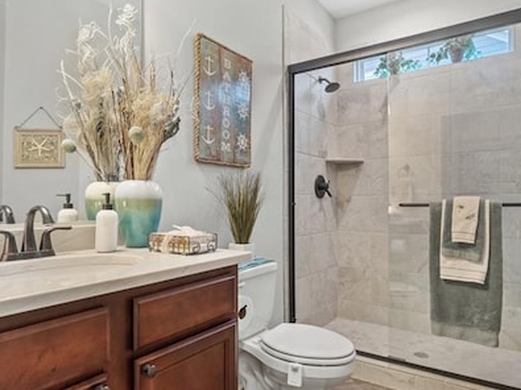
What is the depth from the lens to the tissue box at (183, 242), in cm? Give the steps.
Opposite edges: (148, 243), (217, 245)
Real span across the line of sight ≈ 23.0 cm
Span in pixels = sqrt((217 - 148)^2 + (245 - 243)^2) = 69 px
Focal length ≈ 370 px
Distance = focal length * real span / span in pixels = 370 * 23.0 / 69 = 123.3 cm
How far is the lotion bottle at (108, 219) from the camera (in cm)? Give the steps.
Opposite edges: (107, 192), (107, 252)
Real span across the line of sight ≈ 20.6 cm
Span in pixels = 252 - 192 = 60 px
Distance = focal length * real span / span in pixels = 370 * 20.6 / 60 = 127.0 cm
